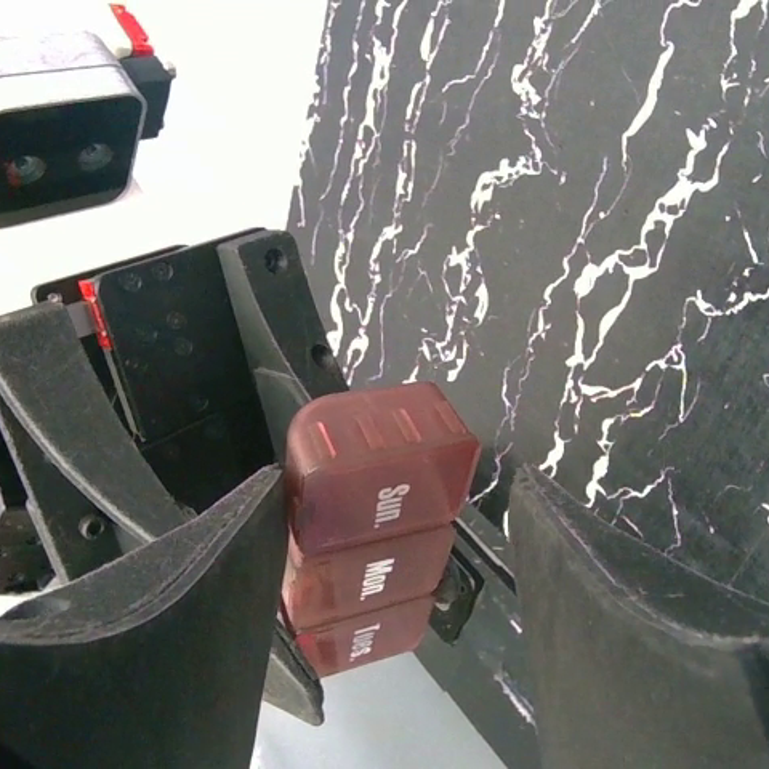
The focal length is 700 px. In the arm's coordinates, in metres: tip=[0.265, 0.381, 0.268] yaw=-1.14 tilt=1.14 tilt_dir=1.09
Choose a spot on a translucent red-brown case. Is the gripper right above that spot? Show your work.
Translucent red-brown case: pixel (383, 449)
Where the gripper would land: (401, 479)
Offset right in the image ≈ 0.005 m, after correcting for the viewing angle (in raw pixels, the point is left of the landing spot)
Offset up in the image ≈ 0.008 m
Image right, in the arm's axes = (cos(yaw), sin(yaw)) = (cos(-1.14), sin(-1.14)) = (0.418, -0.909)
Image up, in the arm's axes = (-sin(yaw), cos(yaw)) = (0.909, 0.418)
Move = offset right × image right + offset up × image up = 0.005 × (0.418, -0.909) + 0.008 × (0.909, 0.418) = (0.009, -0.001) m
New position = tip + move = (0.265, 0.381) + (0.009, -0.001) = (0.274, 0.380) m
Distance to move = √(0.009² + (-0.001)²) = 0.009 m
Lined up (within 0.02 m)? 0.009 < 0.02, so yes
